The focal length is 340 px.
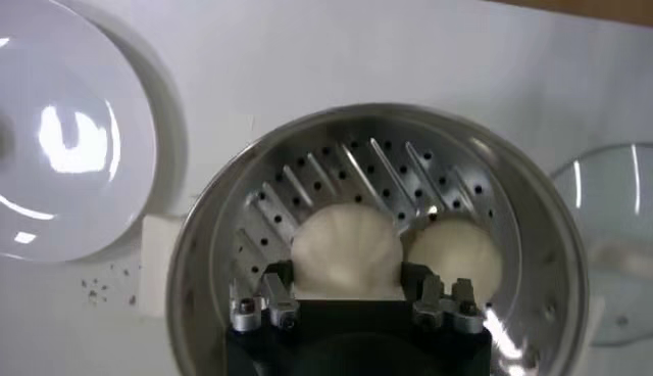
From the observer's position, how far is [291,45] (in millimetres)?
402

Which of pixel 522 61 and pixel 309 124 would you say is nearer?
pixel 309 124

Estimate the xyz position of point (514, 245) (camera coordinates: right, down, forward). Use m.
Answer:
(0.162, 0.049, 0.291)

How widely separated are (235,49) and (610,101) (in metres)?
0.473

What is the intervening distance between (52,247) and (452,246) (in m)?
0.506

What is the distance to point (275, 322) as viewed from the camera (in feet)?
0.482

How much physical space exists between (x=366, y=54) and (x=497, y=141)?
0.246 metres

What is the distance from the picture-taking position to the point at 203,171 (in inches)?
16.96

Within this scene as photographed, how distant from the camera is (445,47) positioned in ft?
1.327

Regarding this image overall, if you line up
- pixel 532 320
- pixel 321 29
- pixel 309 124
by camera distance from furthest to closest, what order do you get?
1. pixel 321 29
2. pixel 532 320
3. pixel 309 124

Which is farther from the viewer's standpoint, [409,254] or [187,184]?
[187,184]

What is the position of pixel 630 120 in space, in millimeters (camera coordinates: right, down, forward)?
(382, -88, 422)

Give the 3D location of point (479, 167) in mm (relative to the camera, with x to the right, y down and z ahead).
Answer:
(125, -19, 280)

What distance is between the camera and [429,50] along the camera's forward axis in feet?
1.329

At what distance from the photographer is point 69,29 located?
0.387 metres

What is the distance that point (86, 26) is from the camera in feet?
1.253

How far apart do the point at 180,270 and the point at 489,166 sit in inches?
9.77

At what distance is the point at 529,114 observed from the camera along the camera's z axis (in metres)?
0.420

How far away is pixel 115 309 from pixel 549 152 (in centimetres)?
62.7

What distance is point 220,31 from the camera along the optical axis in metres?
0.399

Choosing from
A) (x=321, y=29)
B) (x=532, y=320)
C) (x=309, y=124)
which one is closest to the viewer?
(x=309, y=124)

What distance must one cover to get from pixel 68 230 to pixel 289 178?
358 millimetres
